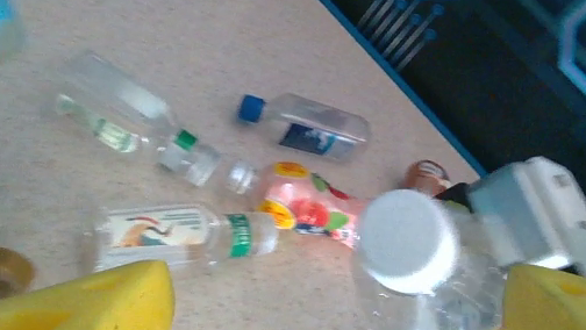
Looking at the image, is the green-capped bottle at [180, 232] situated on the gripper's left or right?

left

Which way should I jog the tool to line it up with the pink-labelled bottle at [308, 207], left or right?

left

Looking at the gripper, is the blue-capped bottle at [308, 123] off to its left or its right?

left

What's the approach distance from the fingertips to the blue-capped bottle at [308, 123]?

about 40.7 centimetres

how far in front of the tool tip is the pink-labelled bottle at [308, 207], along the approach

about 29.6 centimetres

